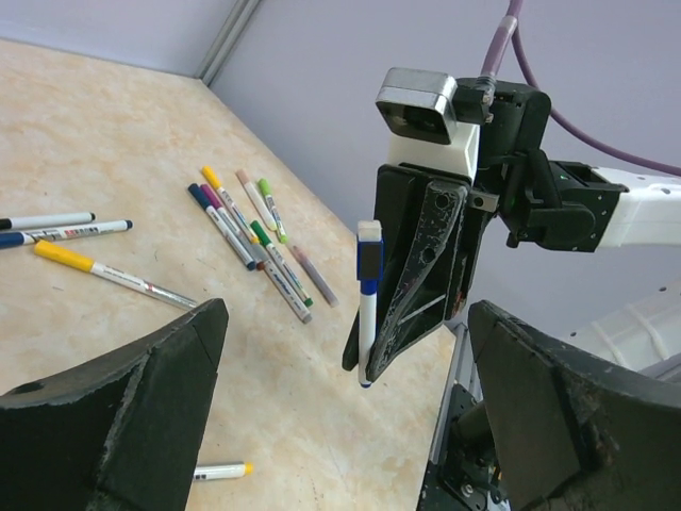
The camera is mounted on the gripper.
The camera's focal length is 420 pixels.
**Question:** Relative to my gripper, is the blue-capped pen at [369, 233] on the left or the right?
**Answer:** Relative to the gripper, the blue-capped pen at [369, 233] is on the right.

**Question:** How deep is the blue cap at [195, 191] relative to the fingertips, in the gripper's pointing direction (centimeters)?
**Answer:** Depth-wise, along the approach, the blue cap at [195, 191] lies in front of the fingers by 31.6 centimeters.

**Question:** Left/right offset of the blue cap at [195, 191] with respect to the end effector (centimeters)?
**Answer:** The lateral move that lines the hand up with the blue cap at [195, 191] is 19.4 centimeters left.

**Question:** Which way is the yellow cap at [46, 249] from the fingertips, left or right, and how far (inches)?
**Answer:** In the left-right direction, the yellow cap at [46, 249] is displaced from the claw by 9.5 inches left.

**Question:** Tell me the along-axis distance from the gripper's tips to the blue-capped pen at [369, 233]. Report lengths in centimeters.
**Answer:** Only counting the approach direction, the blue-capped pen at [369, 233] is forward of the fingertip plane by 6.0 centimeters.

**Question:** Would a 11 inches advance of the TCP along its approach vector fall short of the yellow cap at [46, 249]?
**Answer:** No

